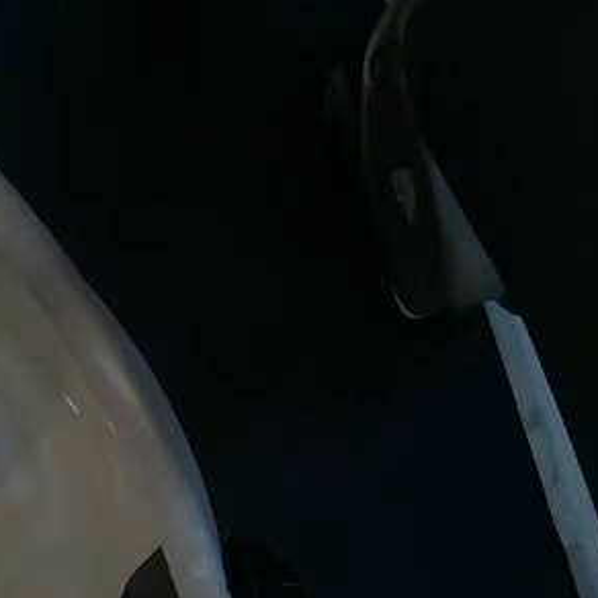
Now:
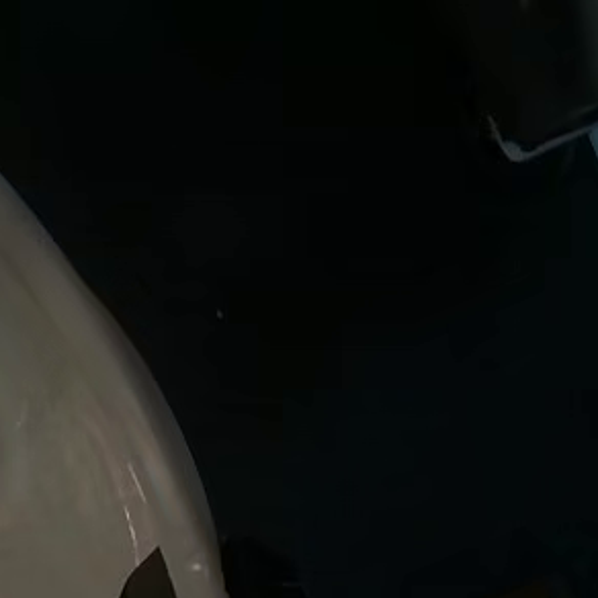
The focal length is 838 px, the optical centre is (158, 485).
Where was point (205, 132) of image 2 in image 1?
[147, 241]
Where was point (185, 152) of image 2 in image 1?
[127, 256]
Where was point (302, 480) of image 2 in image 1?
hidden
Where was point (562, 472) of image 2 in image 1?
[438, 577]
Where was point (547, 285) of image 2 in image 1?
[436, 413]
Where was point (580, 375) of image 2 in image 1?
[459, 494]
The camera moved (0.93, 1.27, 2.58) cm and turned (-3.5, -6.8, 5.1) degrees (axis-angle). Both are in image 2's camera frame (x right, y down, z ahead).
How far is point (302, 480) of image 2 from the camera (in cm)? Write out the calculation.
Match in image 1: hidden, so can't triangulate
Depth by eye ~ 40.7 cm
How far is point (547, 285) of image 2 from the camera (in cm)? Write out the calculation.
Match in image 1: (436, 413)
Lens distortion: small
With the camera's turn undone = (436, 413) rotated by (3.5, 6.8, -5.1) degrees = (544, 326)
Parallax in y = 326 - 285 = 41 px
Pixels from centre = 326 - 485 = -159 px
Depth = (focal length * move down - pixels from centre * move ahead) / parallax = (838 * 1.27 - (-159) * 2.58) / 41 = (1064.26 - (-410.22)) / 41 = 1474.48 / 41 = 36.0 cm
